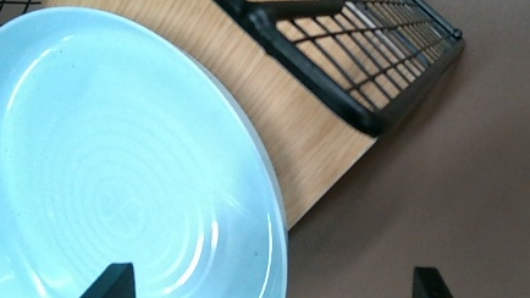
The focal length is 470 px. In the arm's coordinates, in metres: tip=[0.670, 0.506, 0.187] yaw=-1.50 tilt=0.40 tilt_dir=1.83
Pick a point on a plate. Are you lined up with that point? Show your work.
Plate: at (99, 178)
Going straight down, the gripper lands at: (395, 140)
Error right in the picture ≈ -0.104 m
Error up in the picture ≈ 0.014 m, ignoring height (the point only appears below the landing spot because of the viewpoint)
Picture right, in the arm's axes = (cos(yaw), sin(yaw)) = (cos(-1.50), sin(-1.50)) = (0.071, -0.997)
Picture up, in the arm's axes = (-sin(yaw), cos(yaw)) = (0.997, 0.071)
Move = error right × picture right + error up × picture up = -0.104 × (0.071, -0.997) + 0.014 × (0.997, 0.071) = (0.007, 0.105) m
New position = tip + move = (0.670, 0.506) + (0.007, 0.105) = (0.677, 0.611) m
Length of the move = √(0.007² + 0.105²) = 0.105 m
Lined up (within 0.02 m)? 0.105 ≥ 0.02, so no
